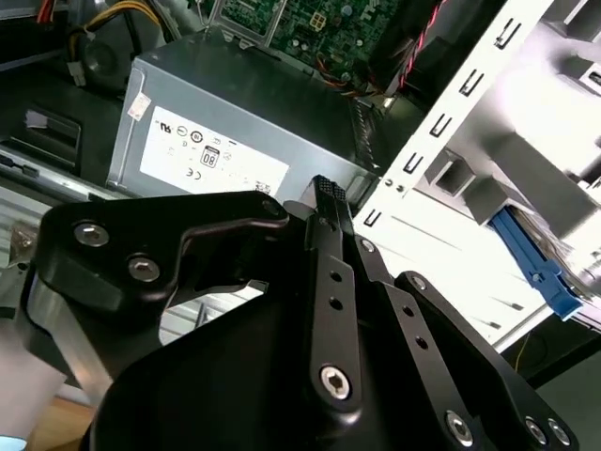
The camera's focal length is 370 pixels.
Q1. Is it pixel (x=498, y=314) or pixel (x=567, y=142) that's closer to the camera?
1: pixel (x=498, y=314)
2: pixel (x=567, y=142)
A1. 2

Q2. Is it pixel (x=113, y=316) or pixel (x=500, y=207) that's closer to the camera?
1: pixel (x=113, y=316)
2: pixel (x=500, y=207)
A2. 1

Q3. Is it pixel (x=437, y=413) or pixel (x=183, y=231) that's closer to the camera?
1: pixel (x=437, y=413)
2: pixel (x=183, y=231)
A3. 1

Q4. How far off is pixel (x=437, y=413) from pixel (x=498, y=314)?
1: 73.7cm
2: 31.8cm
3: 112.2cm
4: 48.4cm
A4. 4

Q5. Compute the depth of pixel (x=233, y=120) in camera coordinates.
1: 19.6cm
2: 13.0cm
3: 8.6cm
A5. 1

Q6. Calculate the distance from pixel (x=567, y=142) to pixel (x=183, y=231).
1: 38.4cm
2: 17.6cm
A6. 1

